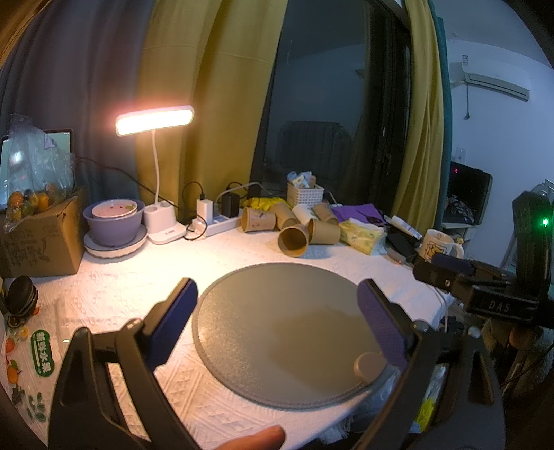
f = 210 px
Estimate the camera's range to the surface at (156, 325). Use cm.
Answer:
Estimated at 7.1 cm.
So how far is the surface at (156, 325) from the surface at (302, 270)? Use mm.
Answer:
Roughly 402 mm in a straight line.
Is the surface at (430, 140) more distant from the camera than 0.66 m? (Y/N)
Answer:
Y
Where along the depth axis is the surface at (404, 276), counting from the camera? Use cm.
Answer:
That's 46.3 cm.
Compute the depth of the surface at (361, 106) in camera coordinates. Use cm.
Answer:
Roughly 106.3 cm from the viewpoint.
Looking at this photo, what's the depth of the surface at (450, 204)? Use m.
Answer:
Somewhere near 1.342 m.
